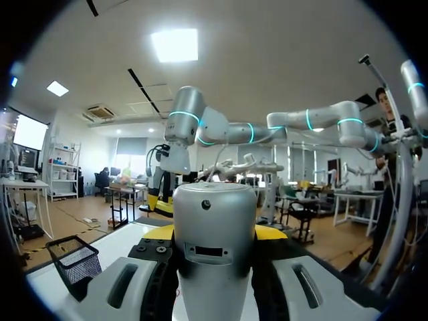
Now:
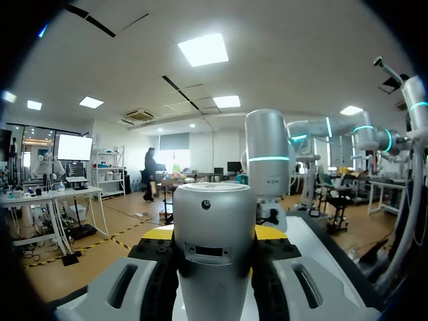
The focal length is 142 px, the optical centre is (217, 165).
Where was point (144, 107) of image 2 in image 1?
[106, 103]
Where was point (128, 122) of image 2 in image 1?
[88, 118]
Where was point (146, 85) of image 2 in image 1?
[110, 78]
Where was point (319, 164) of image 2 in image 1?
[280, 178]
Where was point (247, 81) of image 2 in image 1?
[213, 86]
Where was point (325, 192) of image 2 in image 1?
[287, 205]
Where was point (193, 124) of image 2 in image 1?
[152, 128]
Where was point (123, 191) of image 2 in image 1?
[76, 193]
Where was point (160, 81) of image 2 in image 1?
[125, 75]
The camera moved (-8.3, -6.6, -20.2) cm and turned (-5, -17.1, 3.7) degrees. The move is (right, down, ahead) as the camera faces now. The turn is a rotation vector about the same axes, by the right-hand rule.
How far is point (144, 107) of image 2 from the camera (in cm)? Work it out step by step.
Same point in image 1: (106, 103)
Lens distortion: too large to triangulate
Estimated depth ≈ 322.8 cm
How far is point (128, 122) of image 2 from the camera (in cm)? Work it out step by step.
Same point in image 1: (88, 118)
Lens distortion: too large to triangulate
Estimated depth ≈ 406.1 cm
